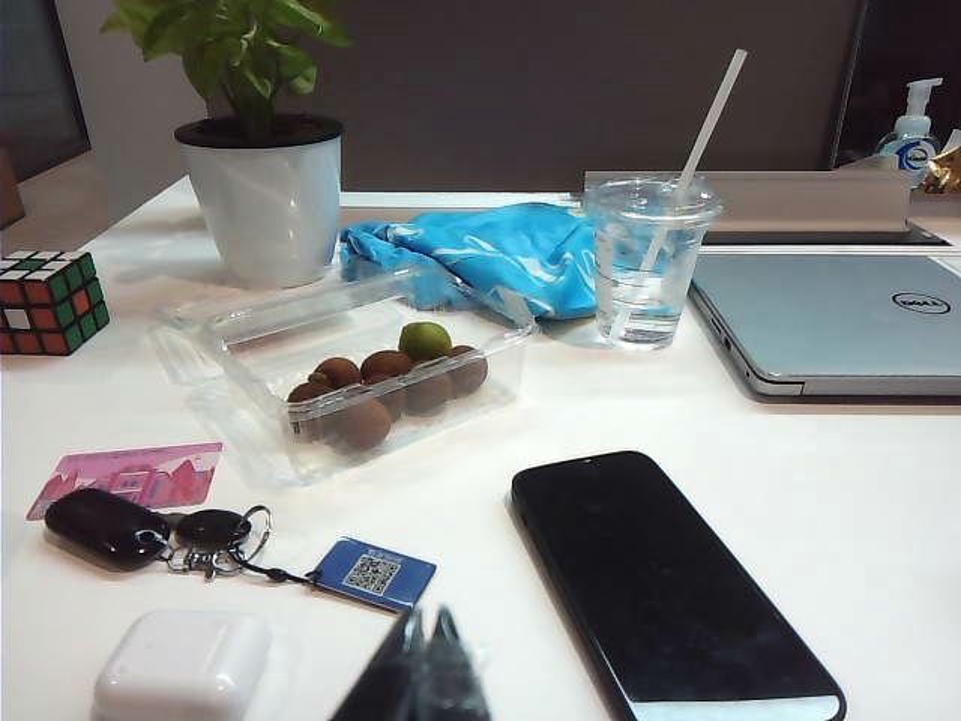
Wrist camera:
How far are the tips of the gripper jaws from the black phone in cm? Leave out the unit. 22.2
